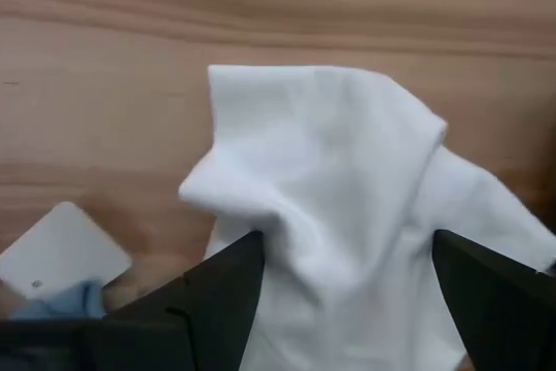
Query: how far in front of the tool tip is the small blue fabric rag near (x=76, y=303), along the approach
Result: about 12 mm
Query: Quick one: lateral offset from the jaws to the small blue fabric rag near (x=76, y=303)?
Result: 110 mm left
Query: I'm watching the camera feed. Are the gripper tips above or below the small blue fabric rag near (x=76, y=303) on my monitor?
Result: above
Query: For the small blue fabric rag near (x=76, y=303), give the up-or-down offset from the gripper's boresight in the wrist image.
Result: 36 mm down
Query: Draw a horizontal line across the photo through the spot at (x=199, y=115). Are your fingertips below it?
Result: yes
